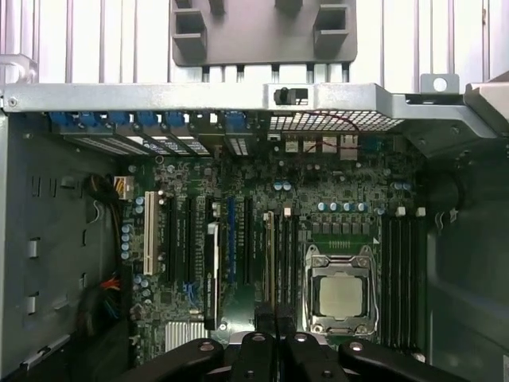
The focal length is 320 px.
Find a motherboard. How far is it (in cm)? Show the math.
Position in the image: (306, 226)
Edges: (122, 254), (424, 239)
Size in pixels = √((424 - 122)² + (254 - 239)²) = 302 px
Actual size ≈ 31.7 cm
Distance = focal length · actual size / size in pixels = 320 · 31.7 / 302 = 33.6 cm
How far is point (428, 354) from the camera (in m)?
0.32
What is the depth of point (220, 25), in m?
0.35
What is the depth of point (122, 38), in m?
0.36
